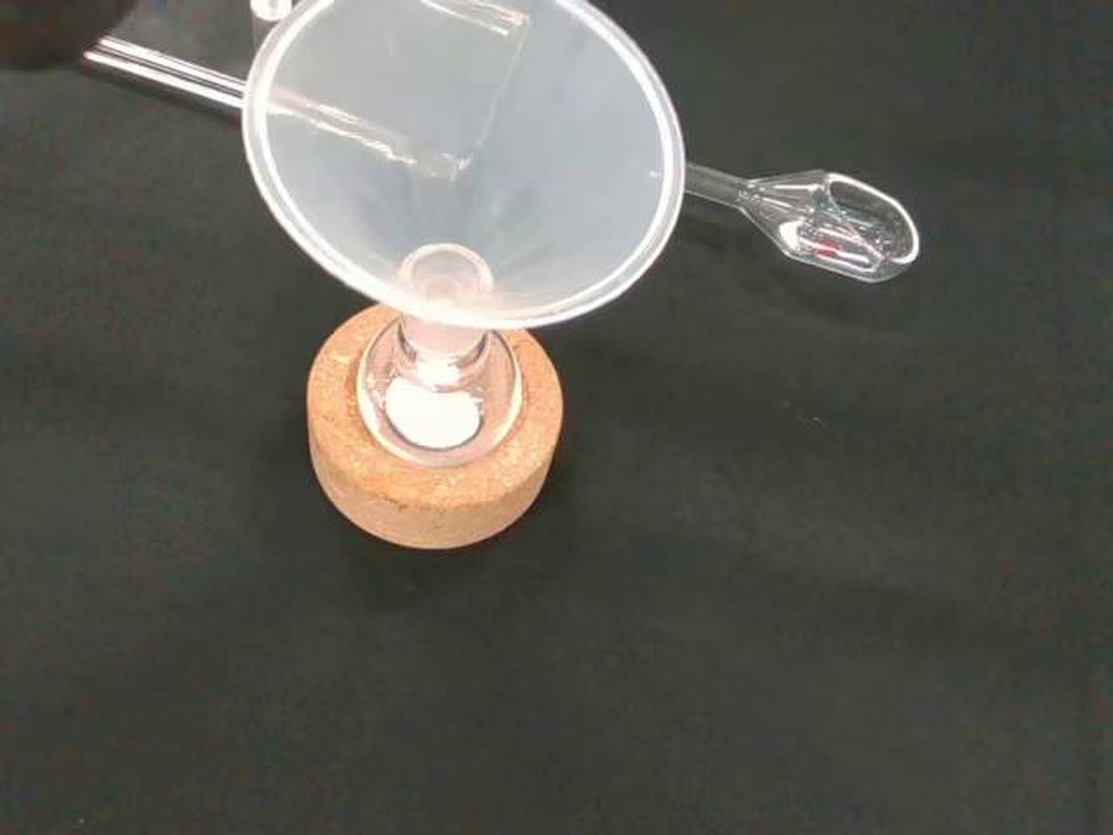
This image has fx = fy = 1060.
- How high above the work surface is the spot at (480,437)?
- Its height is 0.033 metres.
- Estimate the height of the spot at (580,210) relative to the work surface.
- Its height is 0.131 metres.
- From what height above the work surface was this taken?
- The camera is at 0.308 metres.
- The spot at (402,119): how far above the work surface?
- It's 0.133 metres up.
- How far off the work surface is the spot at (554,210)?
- Its height is 0.127 metres.
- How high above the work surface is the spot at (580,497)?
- It's 0.000 metres up.
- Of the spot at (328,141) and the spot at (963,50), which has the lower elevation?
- The spot at (963,50) is lower.
